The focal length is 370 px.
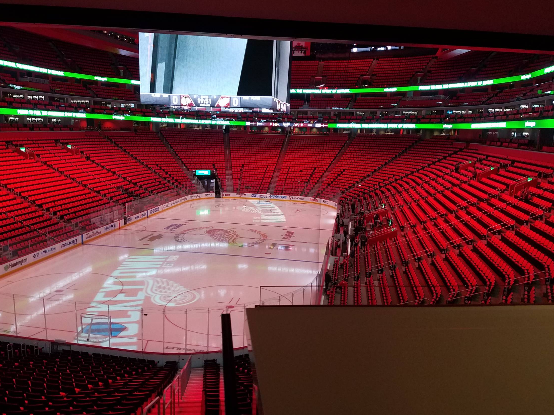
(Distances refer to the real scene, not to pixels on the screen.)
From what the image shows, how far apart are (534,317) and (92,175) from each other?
26226 millimetres

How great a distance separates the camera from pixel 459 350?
2.05 m

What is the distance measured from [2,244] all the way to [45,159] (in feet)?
39.1

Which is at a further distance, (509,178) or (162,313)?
(509,178)

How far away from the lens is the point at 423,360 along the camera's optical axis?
6.49 ft

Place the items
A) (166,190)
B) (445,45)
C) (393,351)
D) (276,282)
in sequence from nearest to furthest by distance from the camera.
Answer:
1. (393,351)
2. (445,45)
3. (276,282)
4. (166,190)

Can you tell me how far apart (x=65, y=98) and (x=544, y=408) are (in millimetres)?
37490

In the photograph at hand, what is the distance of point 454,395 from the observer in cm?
179

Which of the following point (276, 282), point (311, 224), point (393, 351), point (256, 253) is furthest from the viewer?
point (311, 224)

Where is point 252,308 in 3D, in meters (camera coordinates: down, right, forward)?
(0.68, -0.16, 2.48)

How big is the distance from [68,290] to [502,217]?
15.0 metres

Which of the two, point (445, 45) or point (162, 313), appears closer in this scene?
point (445, 45)

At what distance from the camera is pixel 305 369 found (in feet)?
6.27

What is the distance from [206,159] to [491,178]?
2415cm

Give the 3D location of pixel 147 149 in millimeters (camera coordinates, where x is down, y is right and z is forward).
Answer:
(-5273, -11849, 33831)

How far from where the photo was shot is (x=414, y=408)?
1.71 metres

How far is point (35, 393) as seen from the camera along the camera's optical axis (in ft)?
16.3

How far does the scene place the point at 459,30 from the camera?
3.15 metres

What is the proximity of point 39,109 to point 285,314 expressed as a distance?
29.9 meters

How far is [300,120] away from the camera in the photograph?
1428 inches

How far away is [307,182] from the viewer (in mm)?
32160

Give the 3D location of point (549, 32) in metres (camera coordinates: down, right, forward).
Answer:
(-1.43, 2.22, 3.12)

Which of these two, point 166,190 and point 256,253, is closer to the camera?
point 256,253
